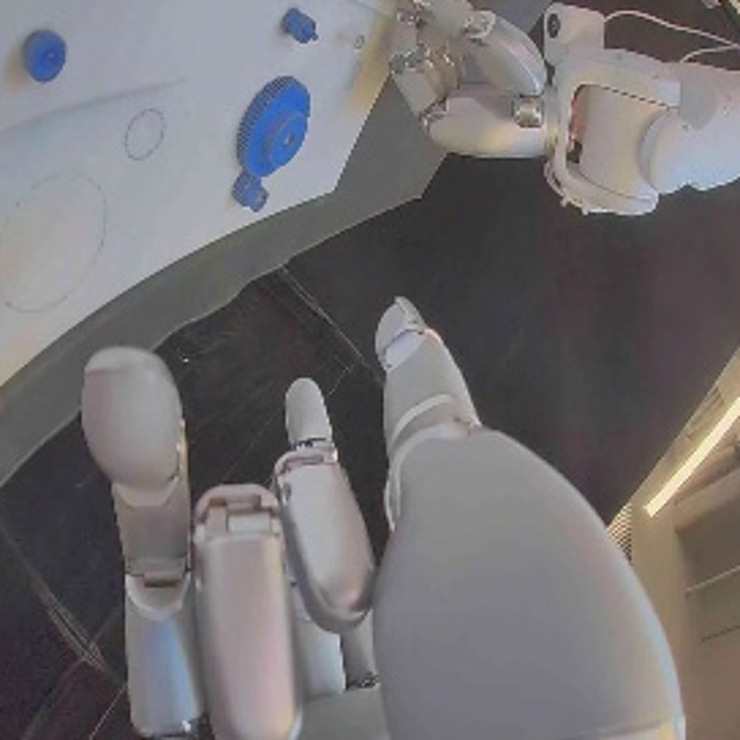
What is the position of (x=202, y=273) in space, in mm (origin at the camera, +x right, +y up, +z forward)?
(-141, 69, 297)

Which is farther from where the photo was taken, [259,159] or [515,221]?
[515,221]

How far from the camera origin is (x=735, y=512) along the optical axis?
165.2cm

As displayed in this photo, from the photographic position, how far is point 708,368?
915mm

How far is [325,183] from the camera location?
0.390m

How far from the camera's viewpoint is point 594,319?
0.986 meters

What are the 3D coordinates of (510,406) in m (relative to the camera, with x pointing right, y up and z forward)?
(0.437, -0.083, 1.094)

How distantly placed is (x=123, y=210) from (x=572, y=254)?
42.65 inches

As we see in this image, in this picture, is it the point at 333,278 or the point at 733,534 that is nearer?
the point at 333,278

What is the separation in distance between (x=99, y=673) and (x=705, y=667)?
321.5 cm

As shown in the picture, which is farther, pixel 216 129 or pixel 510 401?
pixel 510 401

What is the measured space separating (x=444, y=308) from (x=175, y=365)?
733mm

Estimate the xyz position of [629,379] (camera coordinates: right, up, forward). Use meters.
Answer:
(0.818, 0.011, 0.990)

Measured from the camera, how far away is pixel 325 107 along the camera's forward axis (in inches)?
11.43

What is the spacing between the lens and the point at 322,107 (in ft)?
0.944

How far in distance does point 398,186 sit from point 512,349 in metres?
0.614

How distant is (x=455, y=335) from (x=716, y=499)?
2397mm

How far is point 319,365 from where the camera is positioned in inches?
37.04

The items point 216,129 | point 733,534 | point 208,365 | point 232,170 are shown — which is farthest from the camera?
point 733,534

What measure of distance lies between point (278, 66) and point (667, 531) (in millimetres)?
2801

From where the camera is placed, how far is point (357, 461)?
2.861ft

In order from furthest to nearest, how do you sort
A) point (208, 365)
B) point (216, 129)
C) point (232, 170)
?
point (208, 365)
point (232, 170)
point (216, 129)

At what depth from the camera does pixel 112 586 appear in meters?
0.546
